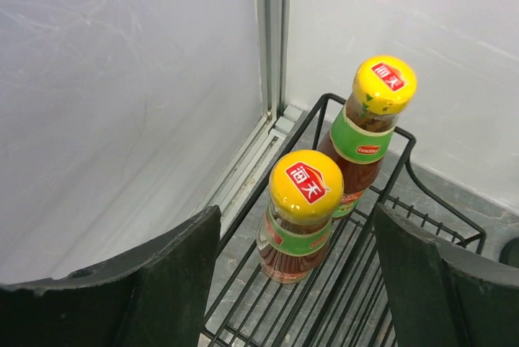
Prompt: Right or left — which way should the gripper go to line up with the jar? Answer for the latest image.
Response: right

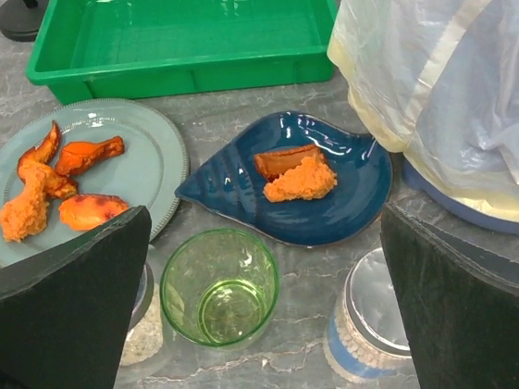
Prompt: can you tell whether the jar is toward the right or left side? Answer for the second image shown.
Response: right

